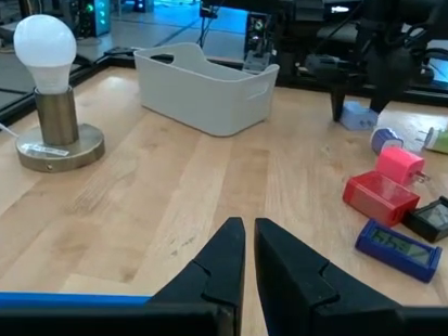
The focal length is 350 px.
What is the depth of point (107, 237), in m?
0.311
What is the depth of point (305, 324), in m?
0.063
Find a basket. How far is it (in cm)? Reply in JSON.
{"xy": [210, 95], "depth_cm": 46.6}
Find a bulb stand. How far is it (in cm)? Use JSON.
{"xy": [59, 146], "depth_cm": 40.3}
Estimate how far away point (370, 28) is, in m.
0.465
